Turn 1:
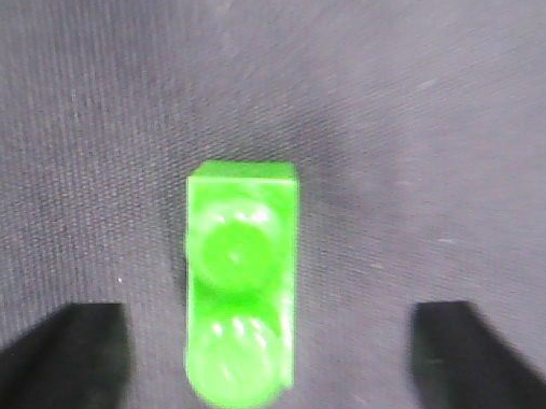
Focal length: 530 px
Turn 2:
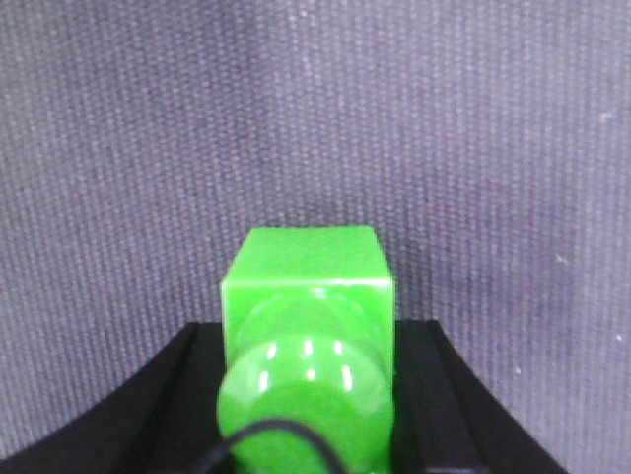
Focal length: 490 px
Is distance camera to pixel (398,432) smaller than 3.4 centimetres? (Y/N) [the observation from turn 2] N
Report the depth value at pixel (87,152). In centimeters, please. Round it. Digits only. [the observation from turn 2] 13
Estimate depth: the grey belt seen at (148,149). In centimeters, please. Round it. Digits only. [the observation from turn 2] 13
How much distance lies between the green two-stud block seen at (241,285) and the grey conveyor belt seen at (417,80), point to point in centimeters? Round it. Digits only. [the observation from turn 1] 9
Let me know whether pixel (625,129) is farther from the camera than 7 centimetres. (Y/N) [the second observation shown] Y
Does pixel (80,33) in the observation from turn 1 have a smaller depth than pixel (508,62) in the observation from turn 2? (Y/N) N
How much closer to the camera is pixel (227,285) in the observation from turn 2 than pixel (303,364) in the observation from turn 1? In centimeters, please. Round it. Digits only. 11
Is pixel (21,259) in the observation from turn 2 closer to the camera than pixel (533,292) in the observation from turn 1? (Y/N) Y
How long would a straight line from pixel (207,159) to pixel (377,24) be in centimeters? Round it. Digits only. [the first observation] 7
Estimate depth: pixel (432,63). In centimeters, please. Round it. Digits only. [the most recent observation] 12
